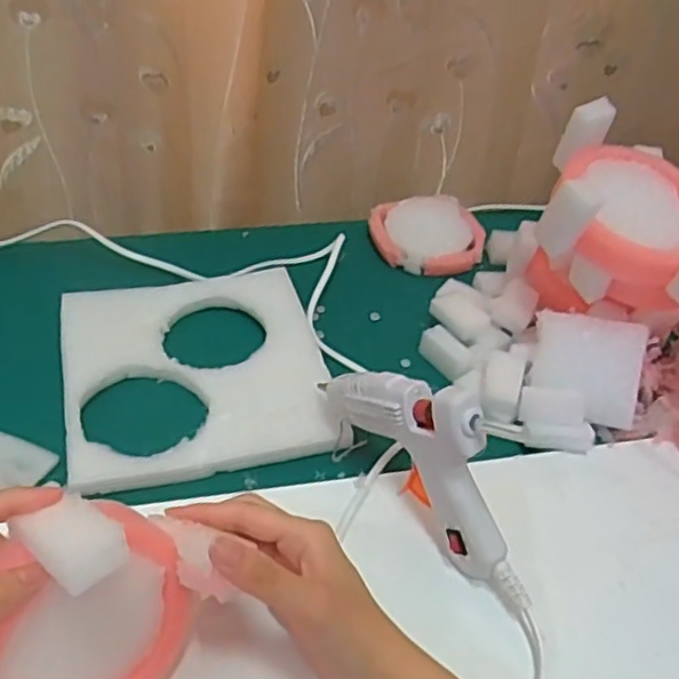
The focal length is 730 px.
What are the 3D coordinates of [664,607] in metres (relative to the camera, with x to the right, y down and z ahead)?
(0.185, 0.153, 0.415)

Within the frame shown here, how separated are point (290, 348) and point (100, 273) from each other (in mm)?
167

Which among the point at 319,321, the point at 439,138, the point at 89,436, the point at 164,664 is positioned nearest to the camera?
the point at 164,664

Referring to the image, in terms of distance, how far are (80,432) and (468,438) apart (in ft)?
0.807

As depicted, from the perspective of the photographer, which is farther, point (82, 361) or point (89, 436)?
point (82, 361)

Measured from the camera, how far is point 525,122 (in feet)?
2.629

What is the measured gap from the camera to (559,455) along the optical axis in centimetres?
48.7

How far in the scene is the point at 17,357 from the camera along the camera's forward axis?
51.4cm

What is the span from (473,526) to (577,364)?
169 millimetres

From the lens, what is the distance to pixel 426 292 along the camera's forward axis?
61.1 centimetres

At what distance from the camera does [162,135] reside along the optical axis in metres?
0.691

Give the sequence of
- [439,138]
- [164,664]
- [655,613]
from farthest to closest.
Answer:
[439,138], [655,613], [164,664]

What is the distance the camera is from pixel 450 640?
0.392m

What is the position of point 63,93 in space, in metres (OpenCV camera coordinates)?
(-0.256, -0.228, 0.675)

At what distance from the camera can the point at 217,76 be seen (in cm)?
63.5

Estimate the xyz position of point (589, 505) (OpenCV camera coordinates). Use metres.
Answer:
(0.157, 0.105, 0.458)

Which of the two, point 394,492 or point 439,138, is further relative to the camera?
point 439,138

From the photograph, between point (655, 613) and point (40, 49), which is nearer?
point (655, 613)

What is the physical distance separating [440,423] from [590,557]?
0.141 m

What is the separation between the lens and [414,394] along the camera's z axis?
0.401 metres

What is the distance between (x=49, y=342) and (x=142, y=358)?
0.233 feet

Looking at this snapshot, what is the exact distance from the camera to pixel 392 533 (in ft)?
1.422

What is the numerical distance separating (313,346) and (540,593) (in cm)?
22.9
